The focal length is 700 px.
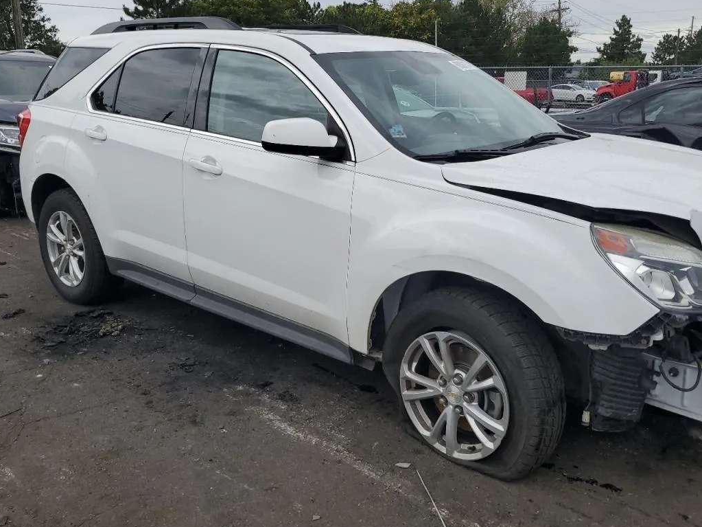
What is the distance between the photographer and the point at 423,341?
3.08 m

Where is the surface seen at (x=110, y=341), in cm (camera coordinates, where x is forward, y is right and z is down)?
(468, -158, 51)

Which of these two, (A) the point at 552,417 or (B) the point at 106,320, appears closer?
(A) the point at 552,417

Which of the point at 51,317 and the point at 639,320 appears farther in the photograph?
the point at 51,317

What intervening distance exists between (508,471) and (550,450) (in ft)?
0.67

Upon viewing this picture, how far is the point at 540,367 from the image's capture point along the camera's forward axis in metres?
2.74

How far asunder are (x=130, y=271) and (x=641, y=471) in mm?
3299

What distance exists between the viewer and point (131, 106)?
4.47 m

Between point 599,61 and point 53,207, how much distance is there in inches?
2764

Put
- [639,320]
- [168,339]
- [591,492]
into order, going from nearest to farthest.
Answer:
[639,320], [591,492], [168,339]

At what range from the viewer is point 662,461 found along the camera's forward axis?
126 inches

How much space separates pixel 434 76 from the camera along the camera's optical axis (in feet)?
12.8

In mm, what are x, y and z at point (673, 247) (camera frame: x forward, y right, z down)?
(2572, 1220, -62)

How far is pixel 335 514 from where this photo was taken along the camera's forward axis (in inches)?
112

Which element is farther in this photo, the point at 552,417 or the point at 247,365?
the point at 247,365

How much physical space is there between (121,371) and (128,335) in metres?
0.58

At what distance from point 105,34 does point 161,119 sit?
1205mm

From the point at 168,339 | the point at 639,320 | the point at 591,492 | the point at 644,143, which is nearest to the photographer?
the point at 639,320

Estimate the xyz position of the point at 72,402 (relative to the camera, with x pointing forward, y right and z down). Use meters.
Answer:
(3.84, -1.50, 0.75)

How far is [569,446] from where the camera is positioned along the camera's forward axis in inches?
131

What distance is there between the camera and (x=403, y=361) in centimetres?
319

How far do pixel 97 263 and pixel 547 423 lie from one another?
11.1 feet

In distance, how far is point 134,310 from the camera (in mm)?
5251
